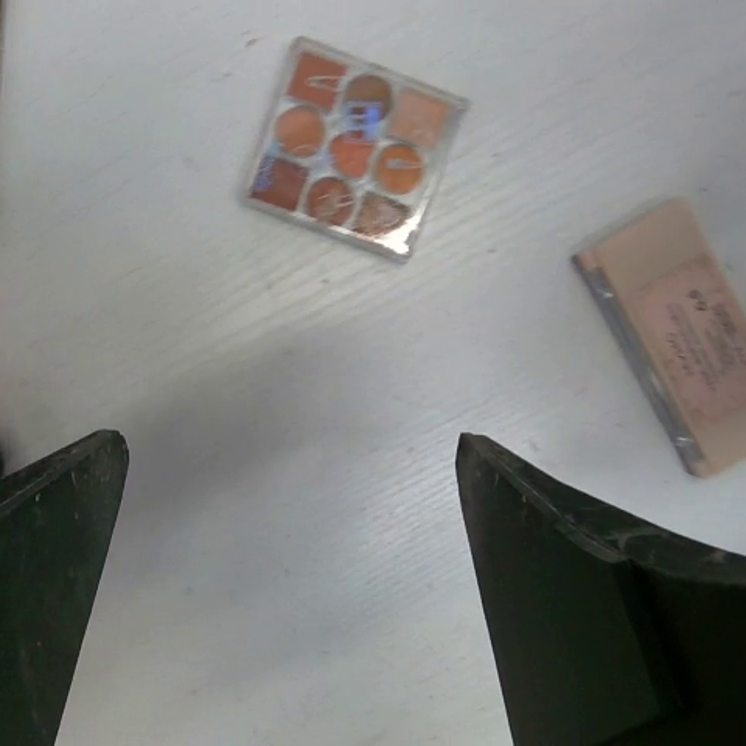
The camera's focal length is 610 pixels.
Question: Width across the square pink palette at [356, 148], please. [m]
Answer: Close to 0.071 meters.

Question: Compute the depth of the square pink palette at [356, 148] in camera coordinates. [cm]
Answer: It's roughly 23.6 centimeters from the lens.

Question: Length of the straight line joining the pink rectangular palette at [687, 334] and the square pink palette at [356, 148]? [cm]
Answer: Roughly 14.9 centimeters.

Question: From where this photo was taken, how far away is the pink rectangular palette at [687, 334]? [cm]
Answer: Roughly 23.7 centimeters from the viewpoint.

